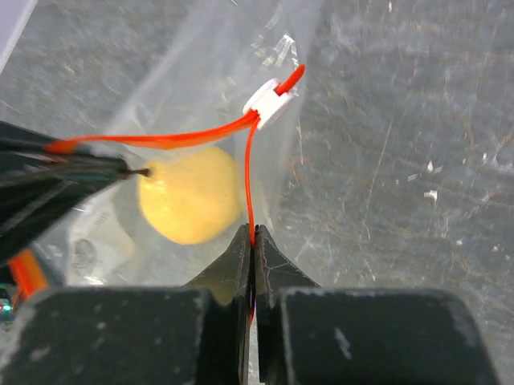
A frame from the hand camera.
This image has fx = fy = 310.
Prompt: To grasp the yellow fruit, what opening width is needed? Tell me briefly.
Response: The yellow fruit has a width of 70 mm.

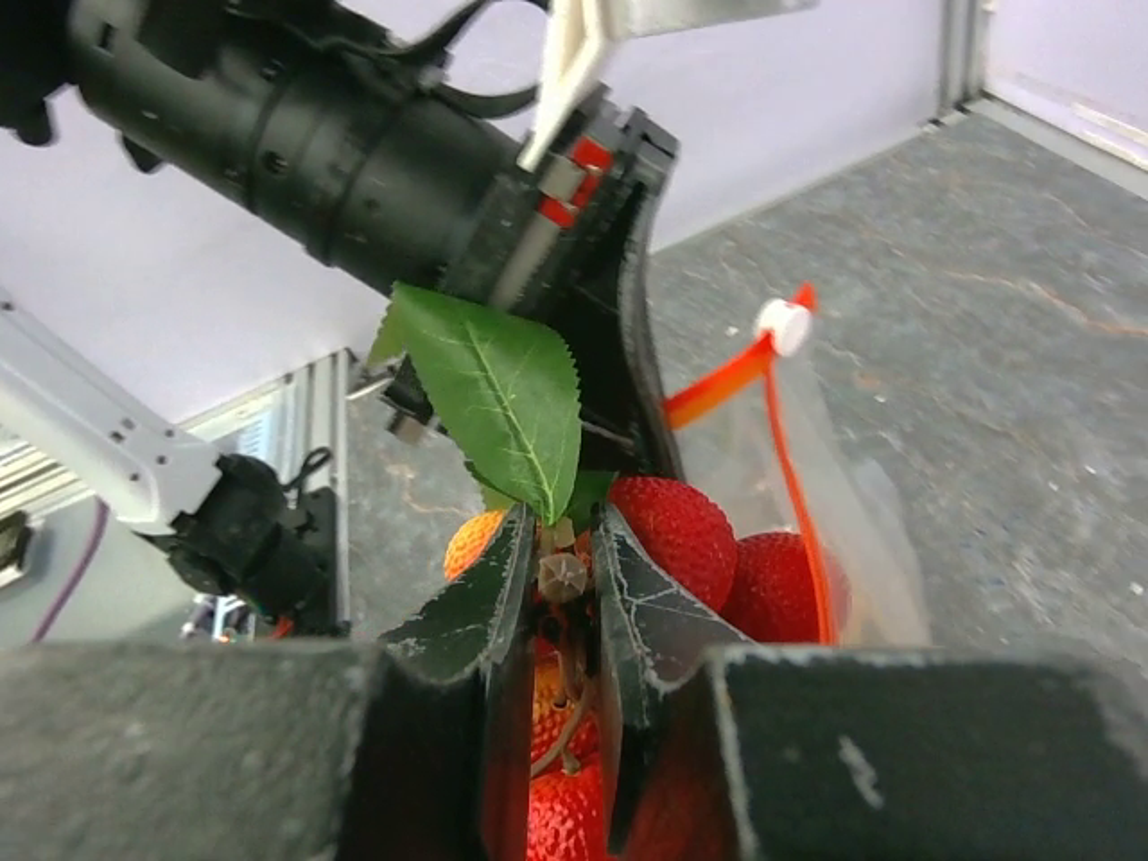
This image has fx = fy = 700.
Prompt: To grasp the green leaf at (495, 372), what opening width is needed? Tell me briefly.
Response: The green leaf at (495, 372) has a width of 33 mm.

